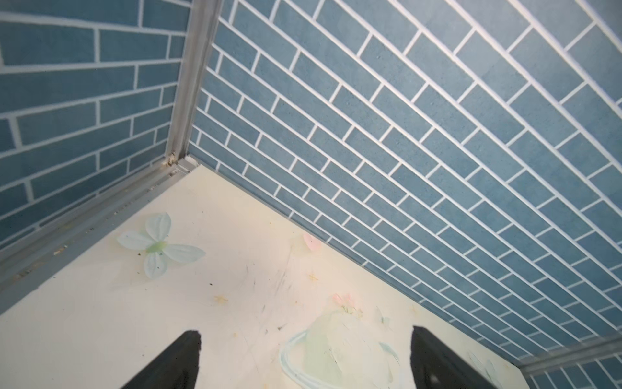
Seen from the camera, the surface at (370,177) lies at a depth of 48.4 cm.
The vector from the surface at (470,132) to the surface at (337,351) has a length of 44.5 cm.
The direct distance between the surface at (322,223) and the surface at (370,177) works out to 16.5 cm.
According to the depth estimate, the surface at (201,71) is 42.9 cm from the camera.
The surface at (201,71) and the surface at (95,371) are 45.8 cm apart.
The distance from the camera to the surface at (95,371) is 22.7 cm.
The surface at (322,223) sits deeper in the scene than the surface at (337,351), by 17.8 cm.
